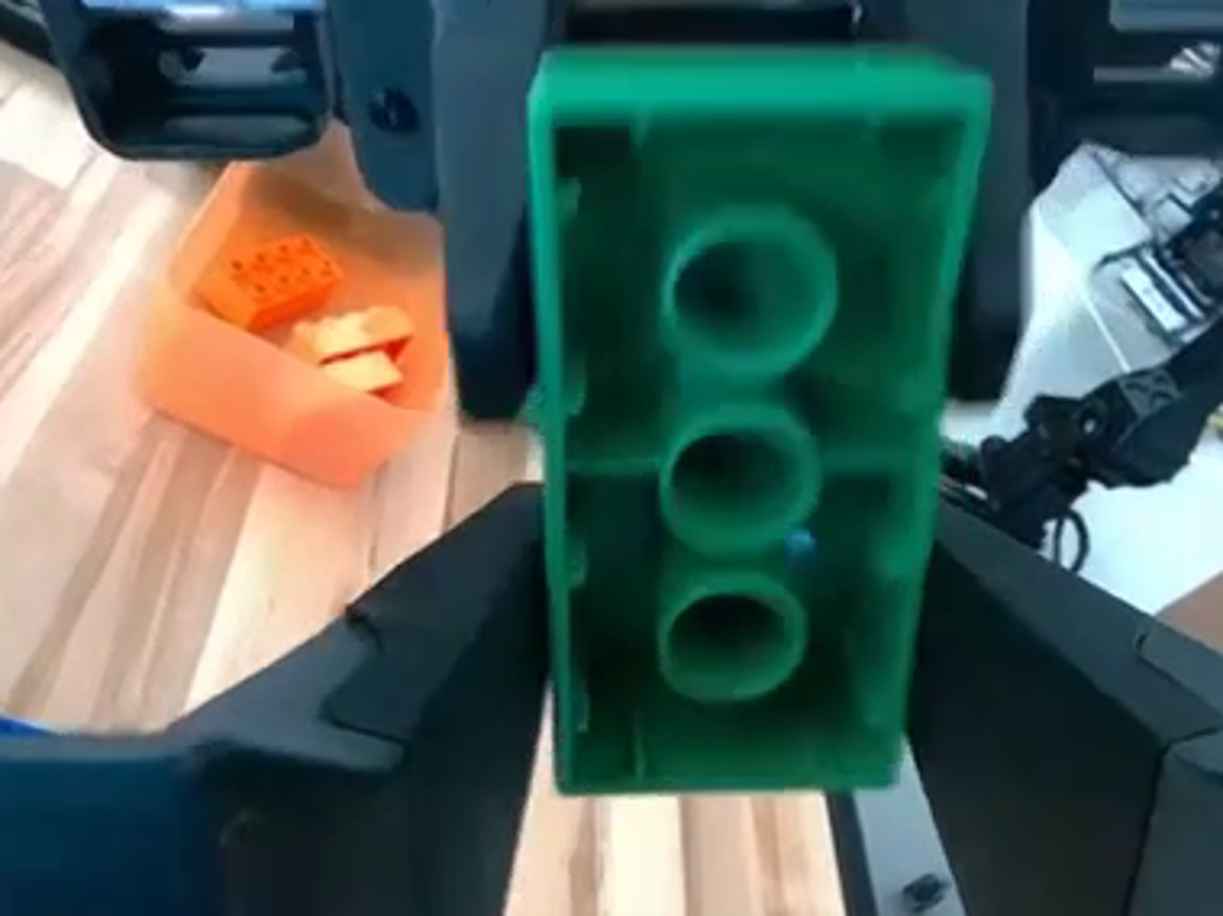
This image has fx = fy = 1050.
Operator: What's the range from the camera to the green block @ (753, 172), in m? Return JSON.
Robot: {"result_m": 0.083}
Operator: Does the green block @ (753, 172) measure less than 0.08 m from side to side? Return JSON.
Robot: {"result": true}
